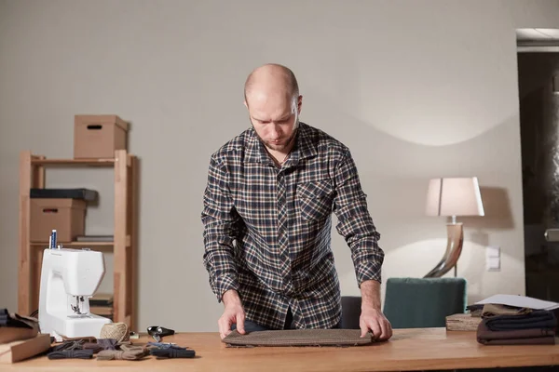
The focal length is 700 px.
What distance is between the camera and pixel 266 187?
2.12 meters

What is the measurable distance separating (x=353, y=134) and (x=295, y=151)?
2413 millimetres

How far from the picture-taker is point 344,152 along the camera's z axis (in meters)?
2.13

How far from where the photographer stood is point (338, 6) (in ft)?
14.8

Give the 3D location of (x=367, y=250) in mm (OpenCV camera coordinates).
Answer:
(250, 184, 1997)

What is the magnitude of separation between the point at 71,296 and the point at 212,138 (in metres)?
2.47

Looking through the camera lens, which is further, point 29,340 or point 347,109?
point 347,109

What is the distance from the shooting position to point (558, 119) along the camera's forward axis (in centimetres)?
466

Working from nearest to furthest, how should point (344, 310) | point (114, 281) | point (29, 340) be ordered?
point (29, 340) → point (344, 310) → point (114, 281)

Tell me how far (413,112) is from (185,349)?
9.94 feet

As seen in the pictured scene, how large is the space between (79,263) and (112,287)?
8.09ft

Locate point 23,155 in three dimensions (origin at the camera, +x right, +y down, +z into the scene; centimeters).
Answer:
(-153, -18, 422)

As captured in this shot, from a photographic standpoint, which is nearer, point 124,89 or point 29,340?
point 29,340

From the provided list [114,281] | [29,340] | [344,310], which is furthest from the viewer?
[114,281]

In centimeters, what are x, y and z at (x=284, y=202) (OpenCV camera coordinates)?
(2, 5, 213)

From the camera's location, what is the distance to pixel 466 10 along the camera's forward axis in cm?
451

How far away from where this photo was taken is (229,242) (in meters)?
2.10

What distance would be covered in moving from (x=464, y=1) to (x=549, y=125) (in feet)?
3.27

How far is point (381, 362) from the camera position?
5.32 feet

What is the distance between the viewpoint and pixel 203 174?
4484 mm

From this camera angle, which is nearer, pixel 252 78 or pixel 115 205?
pixel 252 78

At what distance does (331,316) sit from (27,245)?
2623 millimetres

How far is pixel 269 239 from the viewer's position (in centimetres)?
212
